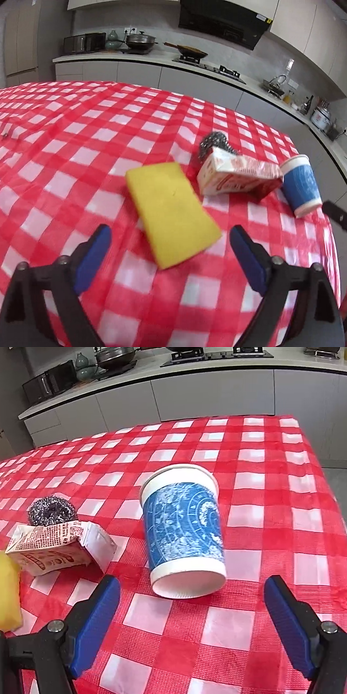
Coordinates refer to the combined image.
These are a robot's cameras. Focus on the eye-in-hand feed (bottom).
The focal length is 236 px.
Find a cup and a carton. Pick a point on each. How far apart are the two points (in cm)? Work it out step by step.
Cup: at (183, 531), depth ≈ 15.5 cm
Carton: at (59, 548), depth ≈ 18.1 cm
Difference in the image plane ≈ 11.2 cm
Depth difference = 18.1 - 15.5 = 2.6 cm
Straight-line distance = √(difference in the image plane² + depth difference²) = √(11.2² + 2.6²) = 11.5 cm
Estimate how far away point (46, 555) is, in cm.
19.1
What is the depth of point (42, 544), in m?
0.179
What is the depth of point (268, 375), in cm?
120.2
